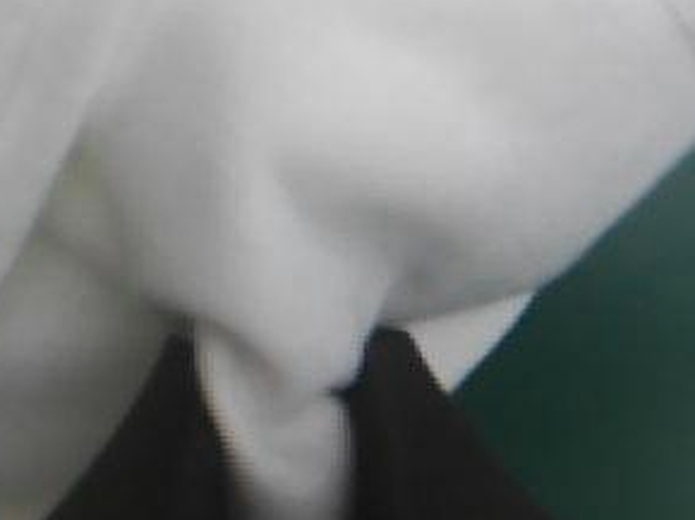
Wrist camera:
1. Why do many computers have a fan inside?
The fan moves air through the computer to keep its parts from overheating.
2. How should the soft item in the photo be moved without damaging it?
Grip it firmly and lift slowly, without yanking
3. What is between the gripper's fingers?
A fold of white fabric
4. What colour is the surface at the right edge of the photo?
Dark green
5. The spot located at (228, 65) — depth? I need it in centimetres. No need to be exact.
about 11 centimetres
